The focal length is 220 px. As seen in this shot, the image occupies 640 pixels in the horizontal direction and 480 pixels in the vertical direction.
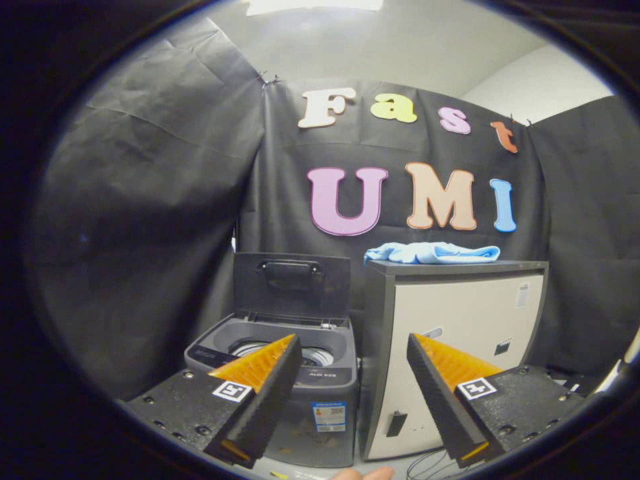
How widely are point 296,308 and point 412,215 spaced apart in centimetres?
55.8

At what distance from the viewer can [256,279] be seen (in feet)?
1.96

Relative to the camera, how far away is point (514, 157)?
2.506 feet

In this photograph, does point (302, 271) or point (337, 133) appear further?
point (337, 133)

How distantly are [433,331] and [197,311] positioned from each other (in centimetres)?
65.6

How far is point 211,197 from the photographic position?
24.62 inches

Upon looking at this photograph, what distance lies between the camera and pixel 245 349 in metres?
0.49

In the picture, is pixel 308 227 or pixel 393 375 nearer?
pixel 393 375

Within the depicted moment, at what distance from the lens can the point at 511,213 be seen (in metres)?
0.74

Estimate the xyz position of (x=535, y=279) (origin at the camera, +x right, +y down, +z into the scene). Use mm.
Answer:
(426, 87, 271)

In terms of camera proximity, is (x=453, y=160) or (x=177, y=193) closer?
(x=177, y=193)

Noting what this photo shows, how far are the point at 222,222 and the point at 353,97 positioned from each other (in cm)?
87.8

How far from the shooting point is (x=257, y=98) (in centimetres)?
77.1

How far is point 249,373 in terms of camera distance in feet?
0.29

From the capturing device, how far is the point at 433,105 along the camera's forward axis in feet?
2.72

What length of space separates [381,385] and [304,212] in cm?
70.2

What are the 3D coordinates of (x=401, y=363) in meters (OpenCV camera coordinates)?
(0.131, 0.244, 0.299)

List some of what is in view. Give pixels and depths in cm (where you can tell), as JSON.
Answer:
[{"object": "small grey top-loading washing machine", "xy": [311, 423]}, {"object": "pale cabinet", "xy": [461, 320], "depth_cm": 28.9}, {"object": "light blue cloth", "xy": [433, 253], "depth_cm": 32.3}]
